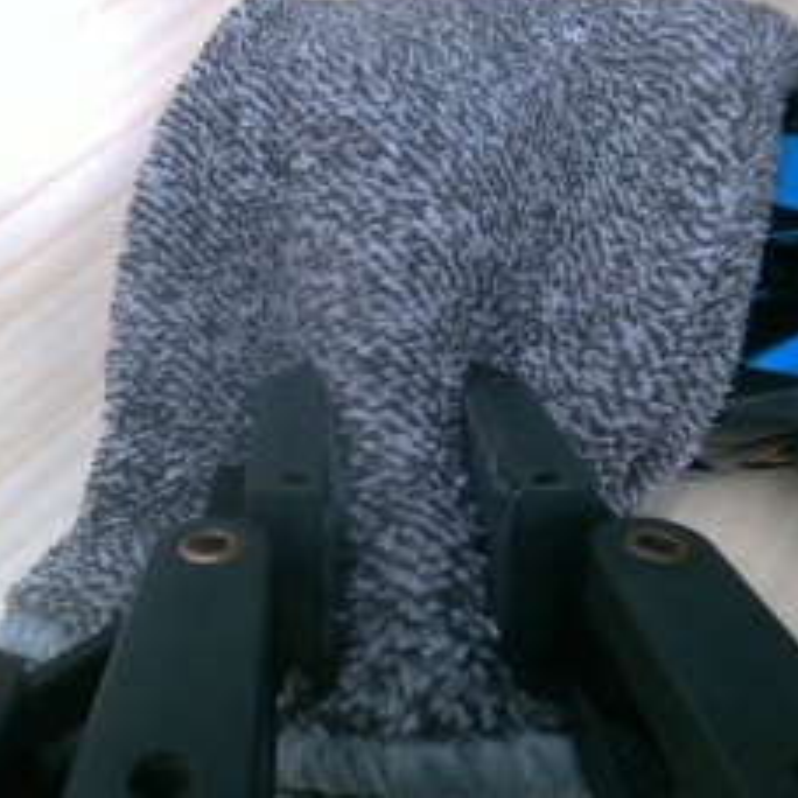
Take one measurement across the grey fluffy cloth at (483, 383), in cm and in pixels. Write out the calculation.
Real span: about 8.6 cm
Edges: (119, 269), (693, 450)
Apparent span = sqrt((693 - 119)^2 + (450 - 269)^2) = 602 px
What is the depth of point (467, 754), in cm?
7.6
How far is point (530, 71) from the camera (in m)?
0.109
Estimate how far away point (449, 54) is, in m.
0.110
